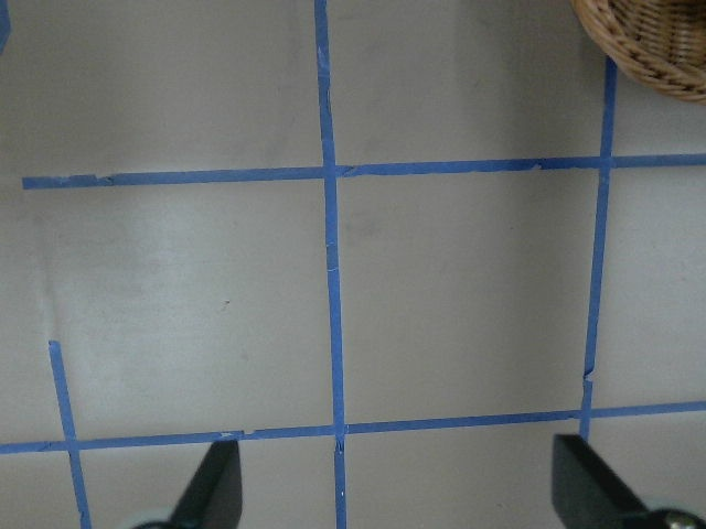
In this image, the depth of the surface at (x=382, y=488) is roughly twenty inches.
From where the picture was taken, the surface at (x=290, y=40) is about sixteen inches away.
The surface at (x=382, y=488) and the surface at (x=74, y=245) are fourteen inches apart.
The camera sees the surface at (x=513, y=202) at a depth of seventeen inches.
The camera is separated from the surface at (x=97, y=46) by fifteen inches.
